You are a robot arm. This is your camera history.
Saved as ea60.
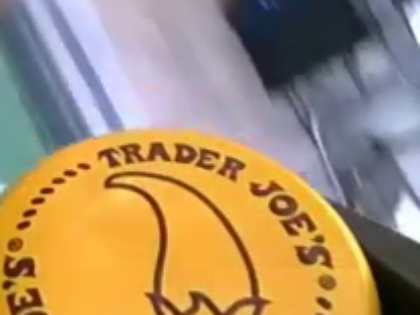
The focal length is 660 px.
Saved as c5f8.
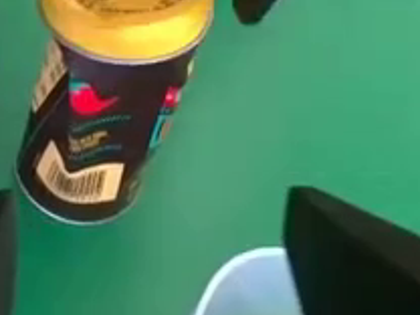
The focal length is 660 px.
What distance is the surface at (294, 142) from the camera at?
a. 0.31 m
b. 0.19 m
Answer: a
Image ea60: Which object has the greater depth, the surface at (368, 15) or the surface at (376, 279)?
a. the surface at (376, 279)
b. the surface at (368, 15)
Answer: b
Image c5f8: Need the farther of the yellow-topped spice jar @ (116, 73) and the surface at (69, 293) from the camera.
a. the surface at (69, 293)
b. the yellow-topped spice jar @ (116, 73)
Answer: a
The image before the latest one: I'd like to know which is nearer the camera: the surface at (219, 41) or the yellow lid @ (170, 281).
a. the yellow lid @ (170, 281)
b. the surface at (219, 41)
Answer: a
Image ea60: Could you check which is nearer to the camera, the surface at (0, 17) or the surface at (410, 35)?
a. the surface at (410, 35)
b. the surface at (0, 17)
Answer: b
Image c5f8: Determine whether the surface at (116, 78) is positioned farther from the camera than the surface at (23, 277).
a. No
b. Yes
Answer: a
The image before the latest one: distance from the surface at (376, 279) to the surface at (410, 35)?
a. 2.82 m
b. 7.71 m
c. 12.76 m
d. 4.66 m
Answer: a
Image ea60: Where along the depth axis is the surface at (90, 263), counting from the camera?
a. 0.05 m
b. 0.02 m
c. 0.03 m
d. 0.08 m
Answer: d
